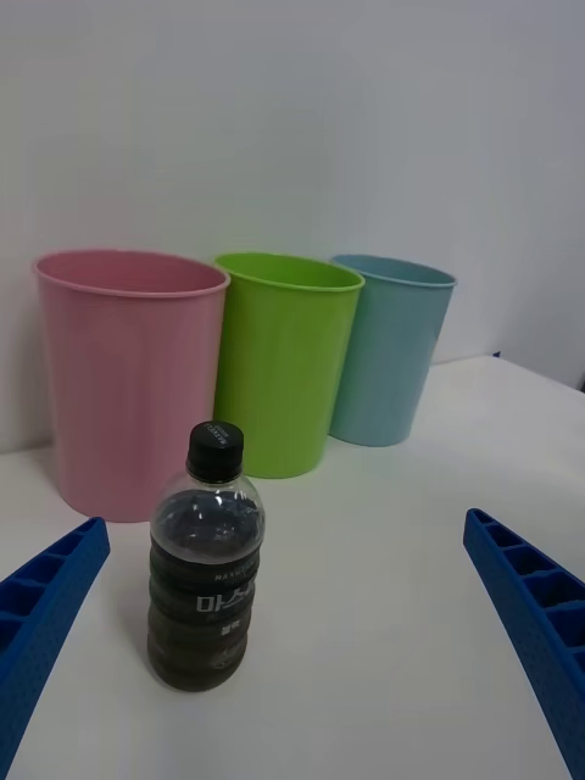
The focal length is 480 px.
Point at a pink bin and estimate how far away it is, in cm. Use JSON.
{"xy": [127, 378], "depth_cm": 38.5}
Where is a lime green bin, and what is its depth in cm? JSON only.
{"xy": [282, 361], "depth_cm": 48.2}
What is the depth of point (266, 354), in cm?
47.8
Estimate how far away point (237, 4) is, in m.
0.47
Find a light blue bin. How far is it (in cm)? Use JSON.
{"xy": [388, 350], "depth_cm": 57.8}
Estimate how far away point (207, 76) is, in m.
0.48
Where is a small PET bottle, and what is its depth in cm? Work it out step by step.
Pixel: (206, 566)
Edges: (150, 548), (259, 565)
Size in pixels = sqrt((259 - 150)^2 + (565 - 548)^2) = 110 px
True size ≈ 6.5 cm
Distance = focal length * true size / size in pixels = 480 * 6.5 / 110 = 28.4 cm
